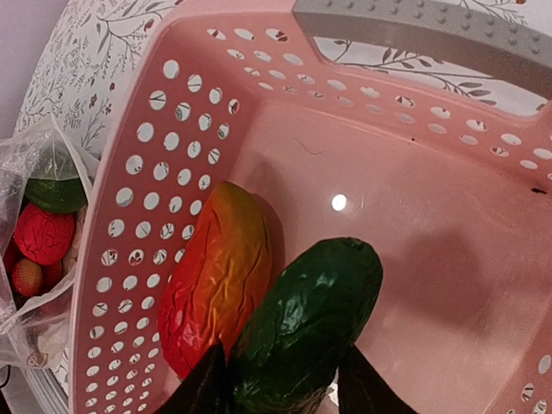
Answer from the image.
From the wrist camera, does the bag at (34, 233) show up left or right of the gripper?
left

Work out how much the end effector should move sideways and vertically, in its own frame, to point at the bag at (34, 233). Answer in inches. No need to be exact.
left: 9 in, down: 1 in

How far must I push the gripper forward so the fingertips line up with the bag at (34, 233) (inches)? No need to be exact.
about 5 in

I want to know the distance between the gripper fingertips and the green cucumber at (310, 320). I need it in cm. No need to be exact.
about 3 cm

